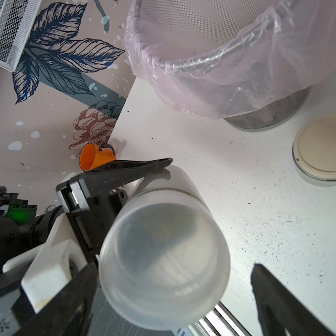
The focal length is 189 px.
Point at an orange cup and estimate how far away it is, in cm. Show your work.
Pixel: (93, 156)
Edge pixels: (79, 160), (112, 149)
Size in pixels = sqrt((112 - 79)**2 + (160 - 149)**2) = 35 px
Actual size ~ 11.4 cm
Distance = focal length * actual size / size in pixels = 189 * 11.4 / 35 = 61.6 cm
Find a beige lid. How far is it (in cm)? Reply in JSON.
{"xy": [332, 146], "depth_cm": 24.1}
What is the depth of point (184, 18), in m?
0.321
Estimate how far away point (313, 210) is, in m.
0.332
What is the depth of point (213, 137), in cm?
46.5
